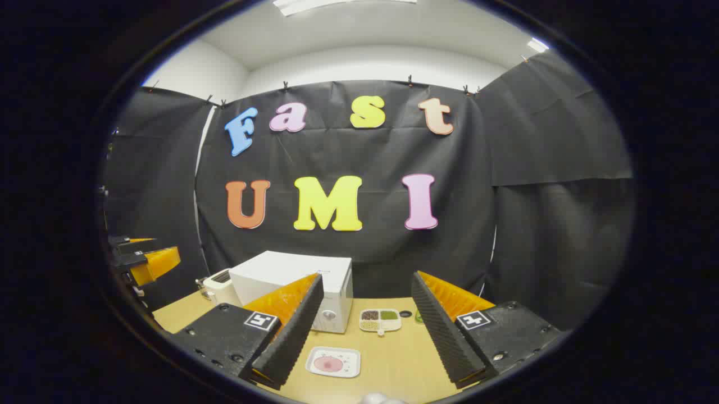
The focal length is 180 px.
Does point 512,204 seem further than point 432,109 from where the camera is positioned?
No

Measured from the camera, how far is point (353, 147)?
2.960 feet

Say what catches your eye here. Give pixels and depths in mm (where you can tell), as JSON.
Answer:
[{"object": "microwave", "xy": [292, 275], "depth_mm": 538}, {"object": "white toaster-like appliance", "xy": [218, 287]}]

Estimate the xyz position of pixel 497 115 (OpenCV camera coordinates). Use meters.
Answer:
(0.781, -0.593, 0.668)

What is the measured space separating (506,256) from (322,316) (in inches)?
37.79

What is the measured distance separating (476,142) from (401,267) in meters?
0.93

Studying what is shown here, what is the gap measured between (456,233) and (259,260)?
99.4 cm

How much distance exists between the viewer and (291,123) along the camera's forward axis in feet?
2.82

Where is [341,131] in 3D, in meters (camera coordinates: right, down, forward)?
(-0.116, -0.475, 0.902)

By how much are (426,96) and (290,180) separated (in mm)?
1013

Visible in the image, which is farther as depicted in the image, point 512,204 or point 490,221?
point 490,221

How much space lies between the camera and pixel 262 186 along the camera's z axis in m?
0.89

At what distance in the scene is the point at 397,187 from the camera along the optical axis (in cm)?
89.8

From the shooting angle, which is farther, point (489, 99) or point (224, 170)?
point (224, 170)

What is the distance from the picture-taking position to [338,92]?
0.90m

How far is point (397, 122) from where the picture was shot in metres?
0.90

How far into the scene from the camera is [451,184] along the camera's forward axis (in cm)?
87.6

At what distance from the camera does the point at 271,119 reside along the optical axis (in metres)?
0.87
